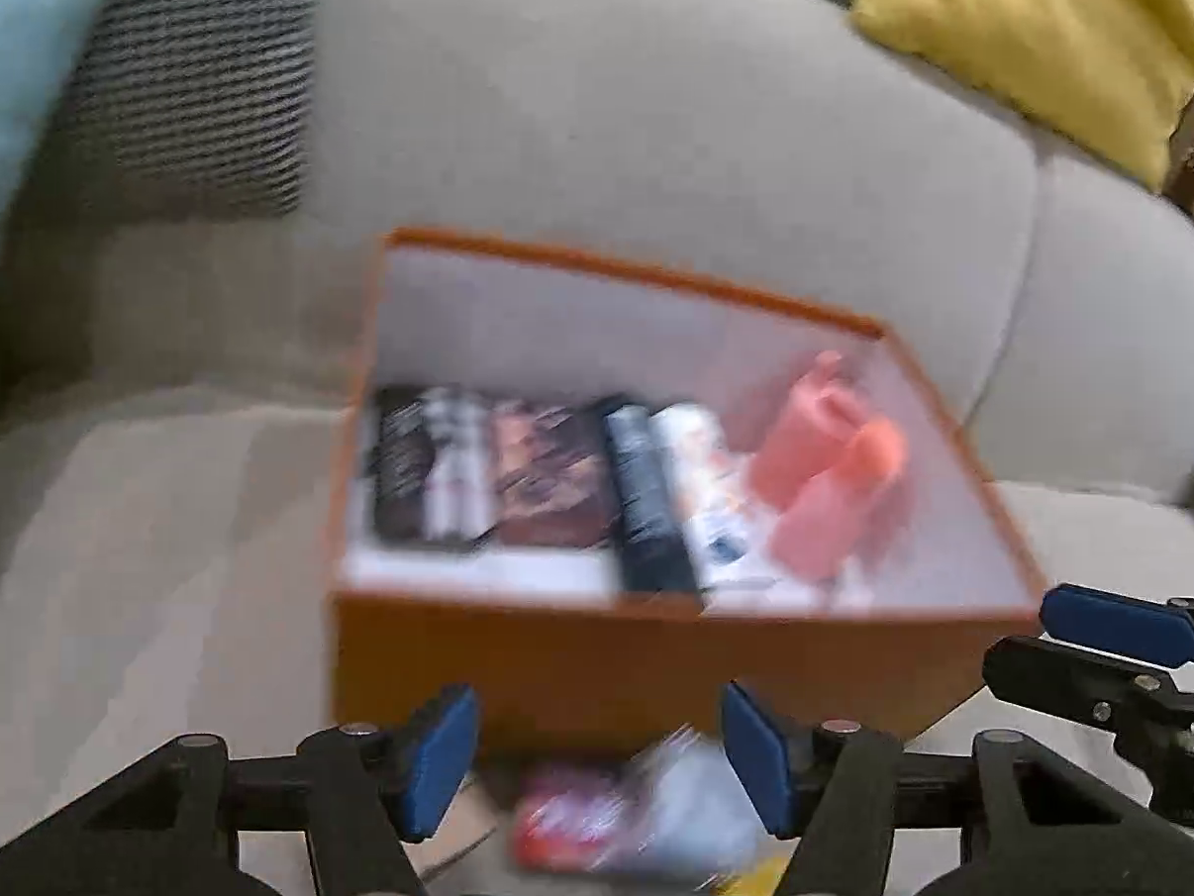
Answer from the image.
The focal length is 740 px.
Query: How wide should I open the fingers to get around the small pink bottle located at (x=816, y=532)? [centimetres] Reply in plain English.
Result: To grasp the small pink bottle located at (x=816, y=532), the gripper must open about 3.6 centimeters.
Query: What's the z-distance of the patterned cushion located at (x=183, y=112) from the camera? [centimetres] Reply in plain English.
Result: Relative to the camera, the patterned cushion located at (x=183, y=112) sits at a depth of 26.4 centimeters.
